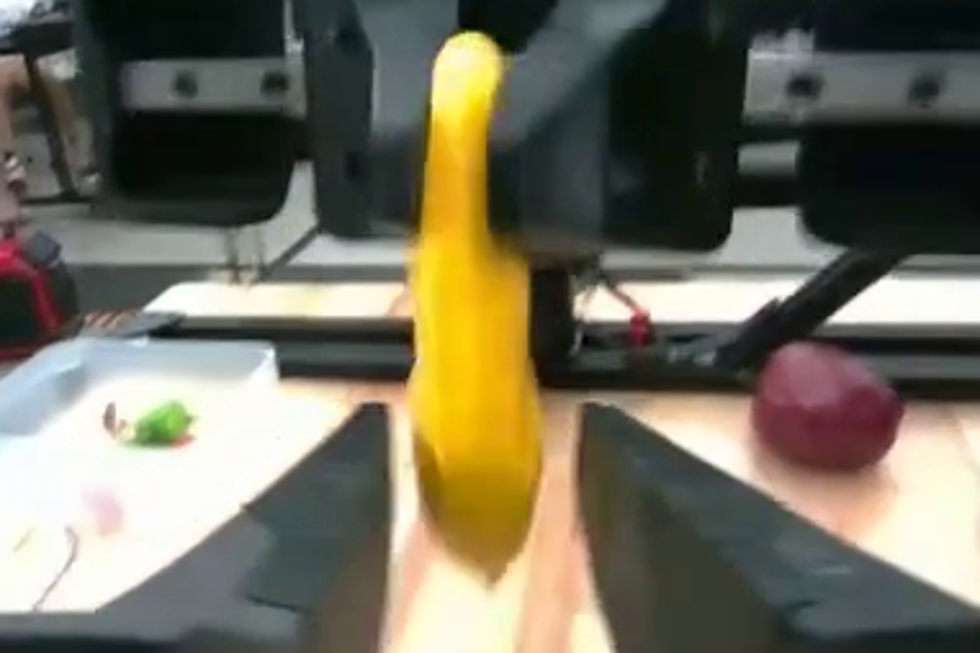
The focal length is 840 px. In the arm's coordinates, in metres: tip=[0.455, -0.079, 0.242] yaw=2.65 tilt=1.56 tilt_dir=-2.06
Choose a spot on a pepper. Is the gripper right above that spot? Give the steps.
Pepper: pixel (466, 312)
Going straight down, the gripper lands at: (488, 438)
Gap right in the picture ≈ -0.001 m
Gap up in the picture ≈ -0.004 m
Picture right, in the arm's axes = (cos(yaw), sin(yaw)) = (cos(2.65), sin(2.65)) = (-0.882, 0.472)
Picture up, in the arm's axes = (-sin(yaw), cos(yaw)) = (-0.472, -0.882)
Move = gap right × picture right + gap up × picture up = -0.001 × (-0.882, 0.472) + (-0.004) × (-0.472, -0.882) = (0.003, 0.003) m
Goal = tip + move = (0.455, -0.079) + (0.003, 0.003) = (0.458, -0.076) m
Distance to move = √(0.003² + 0.003²) = 0.004 m
Lined up (within 0.02 m)? 0.004 < 0.02, so yes
